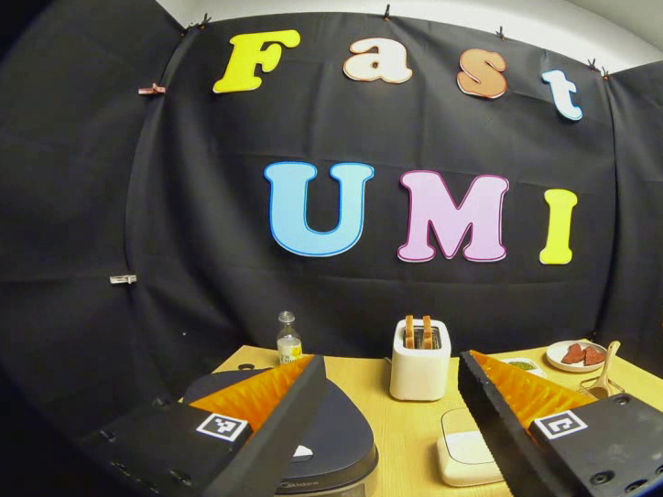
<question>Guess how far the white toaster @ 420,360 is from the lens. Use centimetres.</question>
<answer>54.7 centimetres.</answer>
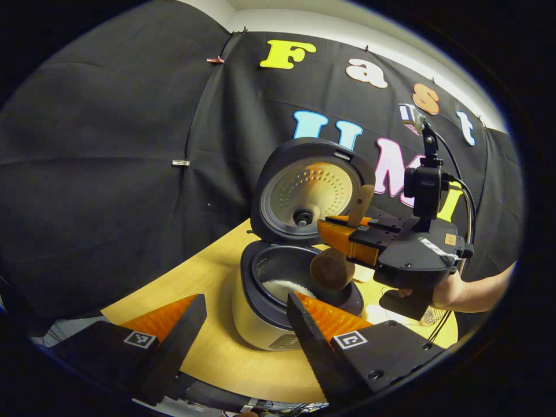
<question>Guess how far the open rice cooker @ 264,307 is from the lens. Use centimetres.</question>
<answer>22.3 centimetres.</answer>
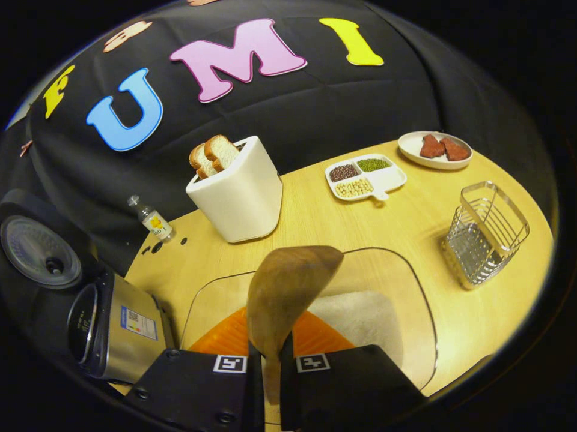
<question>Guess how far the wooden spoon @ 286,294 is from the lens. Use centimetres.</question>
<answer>9.0 centimetres.</answer>
